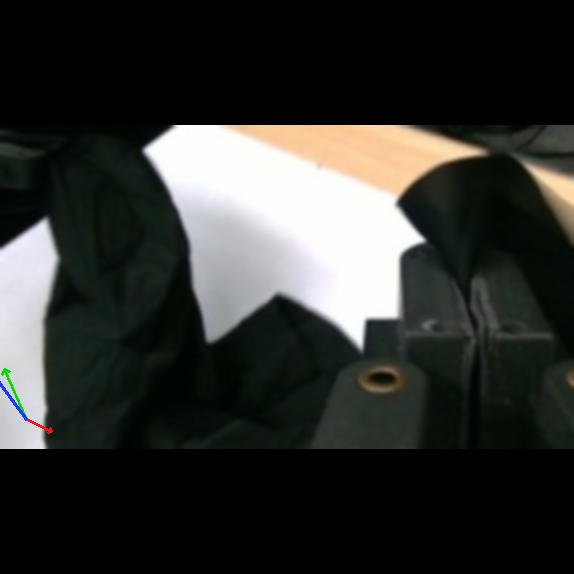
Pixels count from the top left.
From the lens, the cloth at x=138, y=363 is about 0.310 meters away.
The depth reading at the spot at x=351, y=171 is 0.512 meters.
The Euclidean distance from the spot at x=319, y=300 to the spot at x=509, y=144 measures 1.276 meters.
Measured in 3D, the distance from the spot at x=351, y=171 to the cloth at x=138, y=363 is 0.280 meters.
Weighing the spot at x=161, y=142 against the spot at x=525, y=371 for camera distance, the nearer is the spot at x=525, y=371.
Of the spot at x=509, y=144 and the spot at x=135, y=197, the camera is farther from the spot at x=509, y=144.
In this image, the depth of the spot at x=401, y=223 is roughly 0.417 meters.
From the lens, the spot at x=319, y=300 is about 0.397 meters away.
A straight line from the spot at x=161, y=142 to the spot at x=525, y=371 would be 0.596 meters long.
